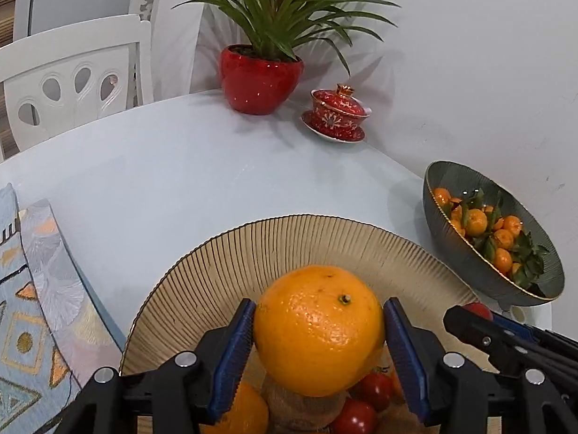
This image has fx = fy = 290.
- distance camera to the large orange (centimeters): 9.3
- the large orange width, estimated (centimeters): 4.9
